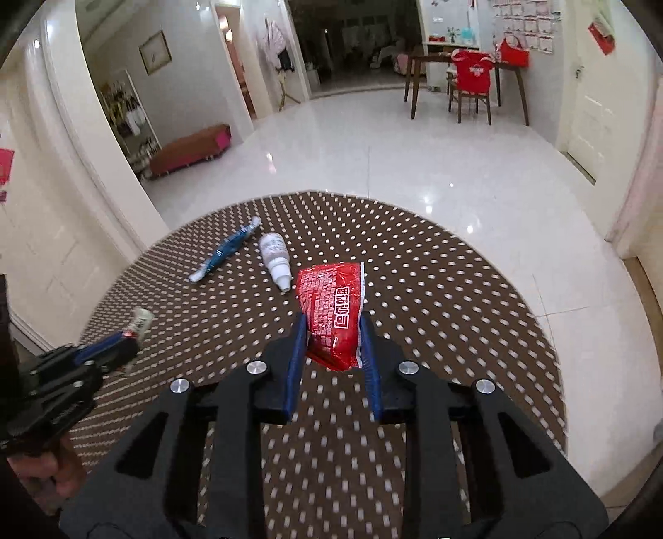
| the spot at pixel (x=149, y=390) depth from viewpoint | 0.16 m. |
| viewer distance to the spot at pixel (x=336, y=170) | 1.77 m. |
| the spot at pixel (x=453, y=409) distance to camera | 0.06 m. |
